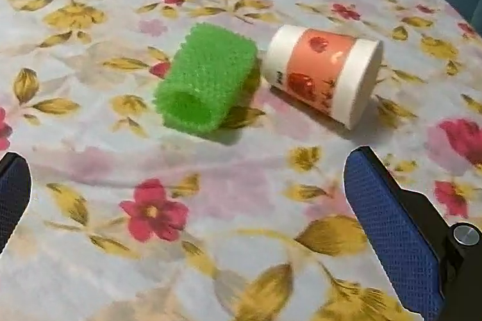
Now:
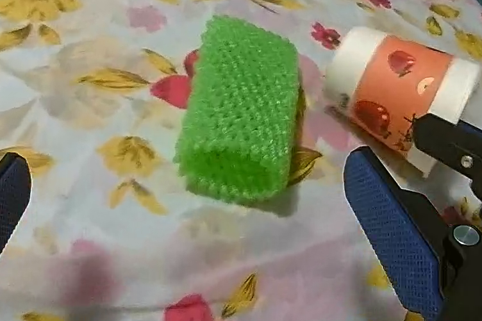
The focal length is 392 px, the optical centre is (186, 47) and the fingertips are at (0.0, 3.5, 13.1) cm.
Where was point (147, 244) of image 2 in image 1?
[132, 152]
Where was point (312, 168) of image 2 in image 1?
[255, 121]
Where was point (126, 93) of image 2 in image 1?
[132, 71]
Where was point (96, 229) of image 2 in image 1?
[101, 142]
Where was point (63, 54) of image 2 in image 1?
[92, 48]
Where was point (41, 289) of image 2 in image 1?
[61, 168]
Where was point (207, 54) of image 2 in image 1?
[185, 45]
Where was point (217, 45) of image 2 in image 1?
[191, 41]
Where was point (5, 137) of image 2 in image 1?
[50, 93]
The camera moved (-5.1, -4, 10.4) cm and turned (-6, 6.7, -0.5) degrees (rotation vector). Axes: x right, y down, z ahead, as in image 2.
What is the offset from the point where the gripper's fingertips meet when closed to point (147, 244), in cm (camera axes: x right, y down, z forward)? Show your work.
Match in image 1: (132, 152)
Lens distortion: too large to triangulate
Depth ~ 14.9 cm
Right of the camera ~ -1.6 cm
Down from the camera ~ 8.3 cm
From the fingertips = (right, down, depth) - fingertips = (-1.6, 8.3, 14.9) - (0.0, 3.5, 13.1) = (-1.6, 4.8, 1.8) cm
Would the fingertips close on that exact spot? no
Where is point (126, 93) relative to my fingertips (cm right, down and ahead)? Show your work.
Match in image 1: (132, 71)
Lens distortion: small
Corrected for the turn = (132, 71) rotated by (6, -6.7, 0.5) degrees = (84, 29)
Parallax in y = 29 - 93 = -64 px
Pixels from centre = 29 - 47 = -18 px
Depth = (focal length * move down - pixels from centre * move ahead) / parallax = (392 * (-4) - (-18) * 10.4) / (-64) = (-1568 - (-187.2)) / (-64) = -1380.8 / (-64) = 21.6 cm
Right of the camera = (x - centre x) * depth / focal length = (126 - 186) * 21.6 / 392 = -3.3 cm
Down from the camera = (y - centre y) * depth / focal length = (93 - 47) * 21.6 / 392 = 2.5 cm
From the fingertips = (right, down, depth) - fingertips = (-3.3, 2.5, 21.6) - (0.0, 3.5, 13.1) = (-3.3, -1.0, 8.5) cm
Would the fingertips close on that exact spot? no
